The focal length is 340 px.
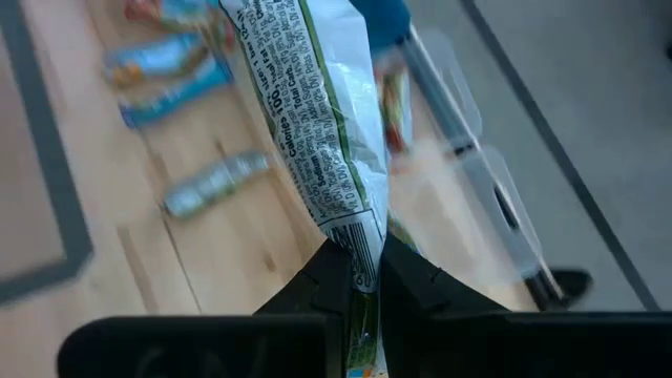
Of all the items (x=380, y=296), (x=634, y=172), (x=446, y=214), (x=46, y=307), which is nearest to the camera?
(x=380, y=296)

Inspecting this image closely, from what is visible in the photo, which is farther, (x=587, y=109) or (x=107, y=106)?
(x=587, y=109)

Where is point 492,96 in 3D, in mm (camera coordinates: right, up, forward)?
(705, 410, 1532)

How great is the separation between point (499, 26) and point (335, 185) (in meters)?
1.911

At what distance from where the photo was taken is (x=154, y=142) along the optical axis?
37.8cm

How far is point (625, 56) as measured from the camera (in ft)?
5.916

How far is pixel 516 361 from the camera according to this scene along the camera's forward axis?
0.123ft

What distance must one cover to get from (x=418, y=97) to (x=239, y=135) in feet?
0.789

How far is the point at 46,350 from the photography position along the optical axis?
31.0cm

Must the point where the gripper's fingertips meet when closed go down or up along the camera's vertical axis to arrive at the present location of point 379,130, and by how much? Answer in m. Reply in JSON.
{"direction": "up", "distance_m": 0.034}

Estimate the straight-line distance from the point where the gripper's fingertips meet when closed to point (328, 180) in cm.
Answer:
3.0

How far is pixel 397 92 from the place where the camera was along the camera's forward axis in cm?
42.5

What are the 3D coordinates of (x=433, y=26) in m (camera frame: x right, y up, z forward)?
(0.442, 0.730, 1.550)

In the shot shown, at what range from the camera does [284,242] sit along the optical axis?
1.249 feet

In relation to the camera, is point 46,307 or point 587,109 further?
point 587,109

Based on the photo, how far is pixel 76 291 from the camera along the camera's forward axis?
0.326 meters

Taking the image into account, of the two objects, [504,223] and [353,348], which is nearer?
[353,348]

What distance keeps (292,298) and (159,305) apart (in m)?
0.337

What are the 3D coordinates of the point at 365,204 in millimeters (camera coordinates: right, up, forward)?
(8, -4, 90)

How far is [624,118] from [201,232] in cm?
211.4

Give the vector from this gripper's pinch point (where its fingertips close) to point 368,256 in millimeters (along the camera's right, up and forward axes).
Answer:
(-2, 0, -20)

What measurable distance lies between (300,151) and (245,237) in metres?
0.301

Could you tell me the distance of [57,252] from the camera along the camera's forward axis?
33.1 centimetres

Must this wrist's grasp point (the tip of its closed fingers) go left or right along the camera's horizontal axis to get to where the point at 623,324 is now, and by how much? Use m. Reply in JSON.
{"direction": "right", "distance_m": 0.020}

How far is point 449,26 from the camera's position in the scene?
1574 mm

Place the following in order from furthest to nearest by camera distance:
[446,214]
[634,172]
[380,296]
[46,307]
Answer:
[634,172], [446,214], [46,307], [380,296]

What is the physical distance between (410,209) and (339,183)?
345 mm
